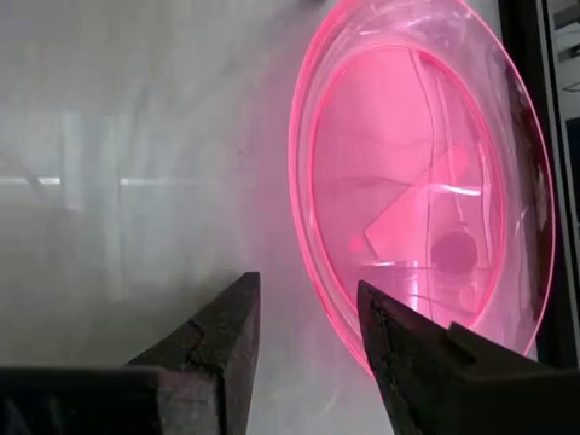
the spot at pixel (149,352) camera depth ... 6.3 centimetres
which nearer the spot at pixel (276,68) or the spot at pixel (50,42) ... The spot at pixel (50,42)
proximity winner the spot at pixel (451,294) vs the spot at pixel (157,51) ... The spot at pixel (157,51)
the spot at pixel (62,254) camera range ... 8.3 centimetres
